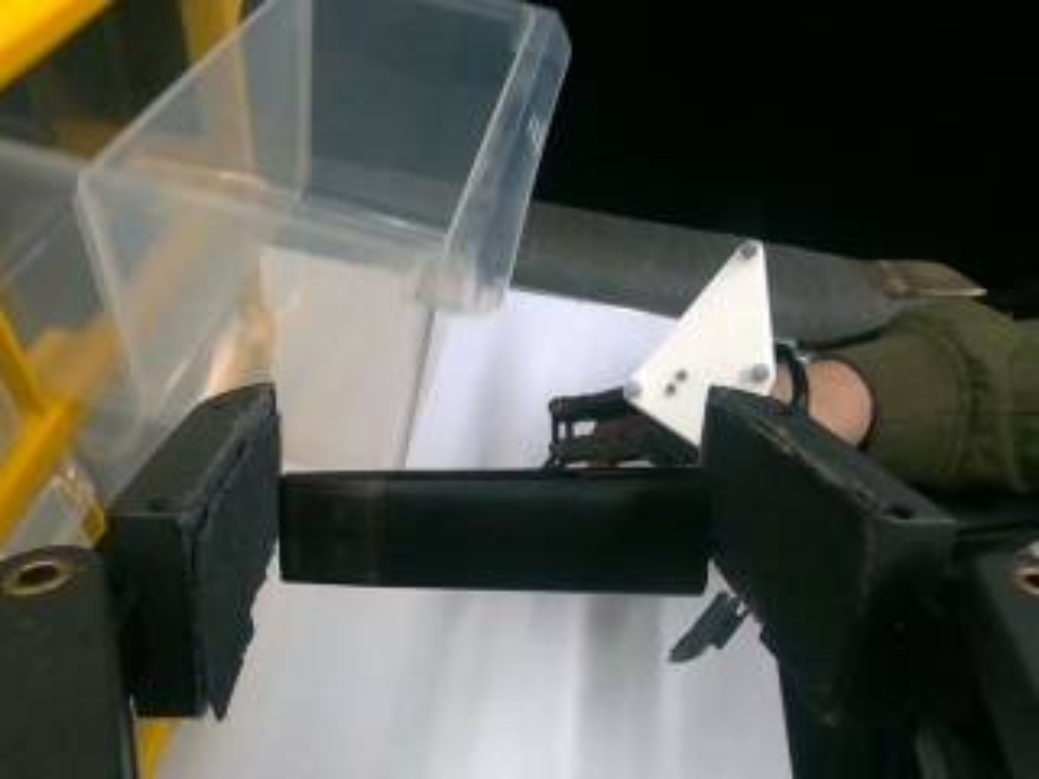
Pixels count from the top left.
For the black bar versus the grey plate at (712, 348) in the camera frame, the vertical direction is down.
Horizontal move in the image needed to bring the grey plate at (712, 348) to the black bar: left.
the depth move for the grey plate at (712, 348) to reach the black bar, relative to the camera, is closer
